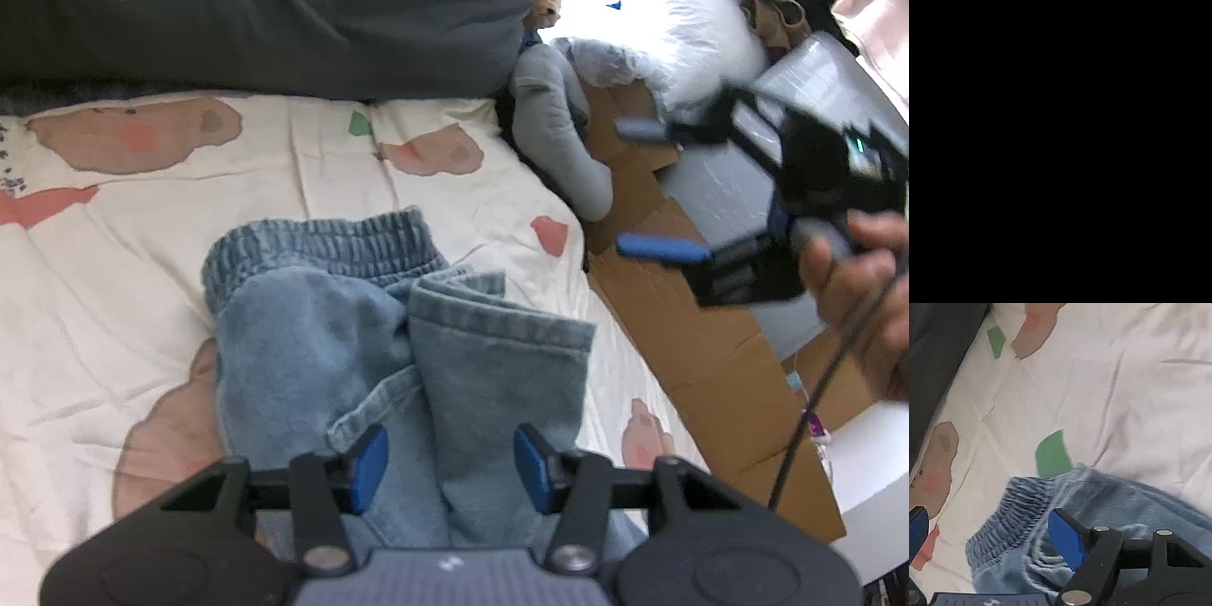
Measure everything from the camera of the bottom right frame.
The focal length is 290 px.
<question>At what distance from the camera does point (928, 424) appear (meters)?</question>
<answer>about 0.479 m</answer>
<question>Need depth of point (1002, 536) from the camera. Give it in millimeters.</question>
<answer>about 299 mm</answer>
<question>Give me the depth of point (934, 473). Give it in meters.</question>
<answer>about 0.457 m</answer>
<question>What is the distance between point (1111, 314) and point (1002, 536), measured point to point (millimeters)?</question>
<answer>about 283 mm</answer>
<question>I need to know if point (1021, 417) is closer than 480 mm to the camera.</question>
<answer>yes</answer>
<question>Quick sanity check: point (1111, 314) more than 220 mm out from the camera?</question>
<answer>yes</answer>
